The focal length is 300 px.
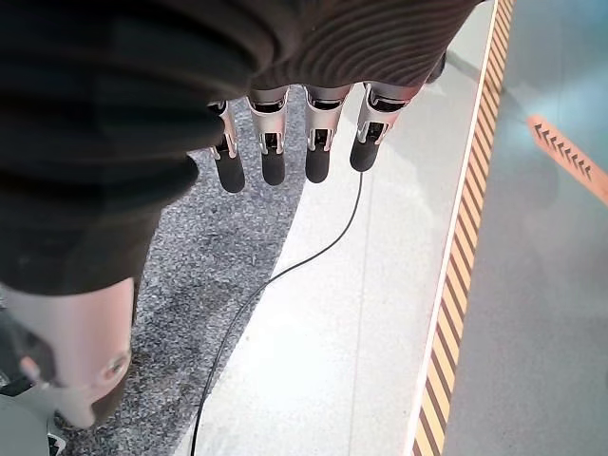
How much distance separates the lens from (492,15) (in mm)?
1169

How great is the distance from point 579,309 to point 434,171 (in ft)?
2.052

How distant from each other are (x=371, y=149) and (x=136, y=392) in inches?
18.38

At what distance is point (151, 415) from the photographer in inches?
17.27

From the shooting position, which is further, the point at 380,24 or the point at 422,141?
the point at 422,141

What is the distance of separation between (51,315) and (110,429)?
0.463m

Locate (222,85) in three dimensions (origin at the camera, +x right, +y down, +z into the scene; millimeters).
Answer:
(-14, -32, 60)

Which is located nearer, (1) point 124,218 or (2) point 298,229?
(1) point 124,218

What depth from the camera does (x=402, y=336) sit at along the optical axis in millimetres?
657

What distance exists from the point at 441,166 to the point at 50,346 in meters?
0.941

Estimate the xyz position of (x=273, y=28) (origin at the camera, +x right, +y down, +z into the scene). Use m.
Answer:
(-0.004, -0.044, 0.060)

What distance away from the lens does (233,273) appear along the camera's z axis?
0.535 meters

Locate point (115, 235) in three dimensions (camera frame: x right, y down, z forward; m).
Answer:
(-0.039, -0.002, 0.066)

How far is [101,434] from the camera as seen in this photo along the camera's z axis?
41.1 centimetres

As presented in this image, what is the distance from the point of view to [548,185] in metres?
1.006

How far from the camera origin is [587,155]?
1.152 metres

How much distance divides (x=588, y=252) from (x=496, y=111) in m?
0.559

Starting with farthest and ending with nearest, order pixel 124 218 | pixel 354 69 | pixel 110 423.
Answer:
1. pixel 110 423
2. pixel 354 69
3. pixel 124 218

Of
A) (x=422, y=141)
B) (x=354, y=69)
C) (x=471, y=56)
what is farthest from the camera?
(x=471, y=56)

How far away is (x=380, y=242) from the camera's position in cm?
69.5

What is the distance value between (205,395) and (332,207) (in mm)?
435

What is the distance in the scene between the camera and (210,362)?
0.487 meters

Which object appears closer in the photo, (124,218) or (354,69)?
(124,218)
